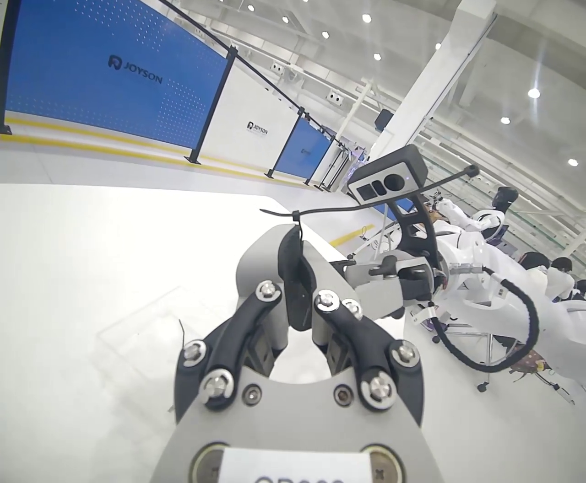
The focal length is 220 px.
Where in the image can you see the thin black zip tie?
(296, 215)

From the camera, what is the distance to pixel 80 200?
1.048ft

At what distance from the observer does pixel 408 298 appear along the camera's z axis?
0.162 m

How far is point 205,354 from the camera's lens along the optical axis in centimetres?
7.1

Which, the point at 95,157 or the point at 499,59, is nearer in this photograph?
the point at 95,157

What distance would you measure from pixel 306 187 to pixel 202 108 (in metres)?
2.574

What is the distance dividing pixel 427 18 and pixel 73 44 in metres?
4.913

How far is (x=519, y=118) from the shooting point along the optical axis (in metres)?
3.514

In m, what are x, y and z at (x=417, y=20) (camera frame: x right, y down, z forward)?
(2.081, -3.847, 3.454)

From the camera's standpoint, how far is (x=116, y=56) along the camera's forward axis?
1.339m

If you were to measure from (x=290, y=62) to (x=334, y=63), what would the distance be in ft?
3.296

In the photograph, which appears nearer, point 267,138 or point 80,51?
point 80,51

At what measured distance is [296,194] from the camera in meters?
3.563

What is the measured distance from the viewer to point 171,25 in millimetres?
1441

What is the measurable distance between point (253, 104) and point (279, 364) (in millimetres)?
2839

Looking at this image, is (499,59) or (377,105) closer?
(499,59)

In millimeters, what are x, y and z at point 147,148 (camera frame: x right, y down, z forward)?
(-1380, -850, 1944)

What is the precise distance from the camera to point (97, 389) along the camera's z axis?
0.167 m
